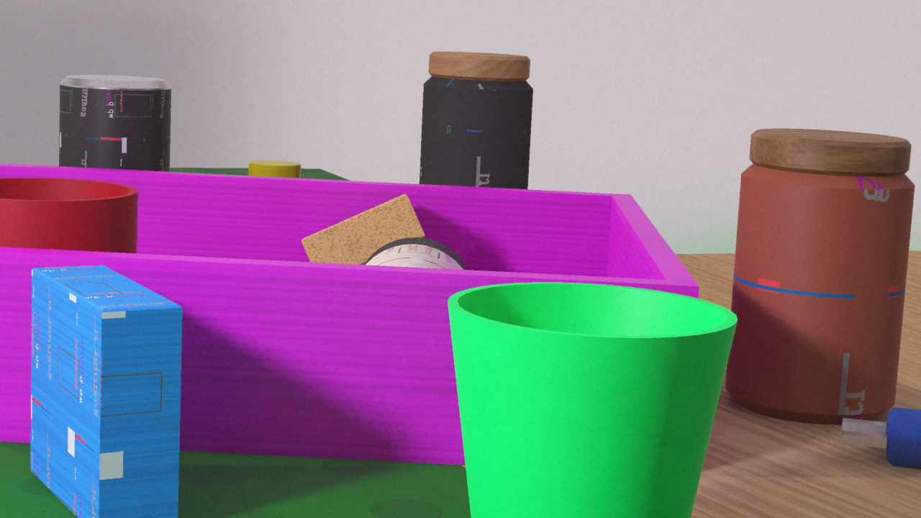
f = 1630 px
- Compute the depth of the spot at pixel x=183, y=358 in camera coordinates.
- 63.0 cm
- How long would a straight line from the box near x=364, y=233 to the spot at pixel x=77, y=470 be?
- 29.8 cm
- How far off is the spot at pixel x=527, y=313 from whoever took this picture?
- 53.9 cm
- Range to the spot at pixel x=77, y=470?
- 54.7 cm
